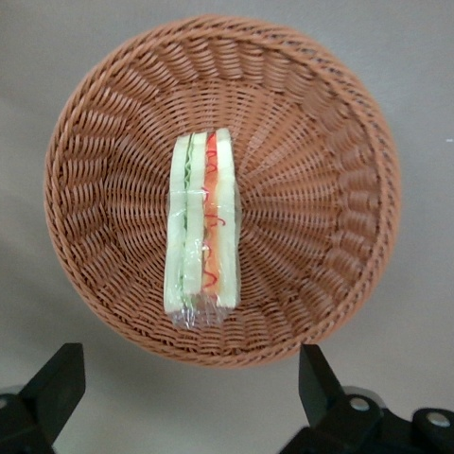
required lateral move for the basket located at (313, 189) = right
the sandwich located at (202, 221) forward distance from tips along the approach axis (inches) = 3.9
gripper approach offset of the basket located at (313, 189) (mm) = 175
